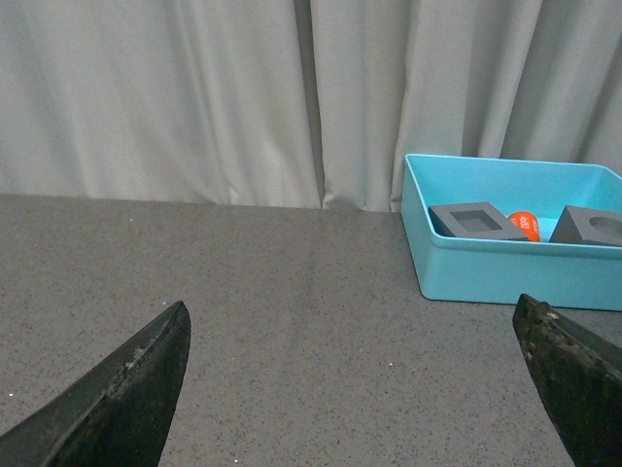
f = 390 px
Operator: Please estimate how far the spot at pixel (214, 125) lies from the spot at pixel (607, 225). Answer in cm. Round it.
Robot: 57cm.
Operator: nearer the camera? the spot at pixel (214, 125) or the spot at pixel (106, 306)
Robot: The spot at pixel (106, 306).
Operator: Would you say the spot at pixel (311, 286) lies more than 31cm from where the camera is?
Robot: Yes.
Operator: What distance is the spot at pixel (488, 111) from the camera at? Answer in cm. Round it.
Robot: 59cm.
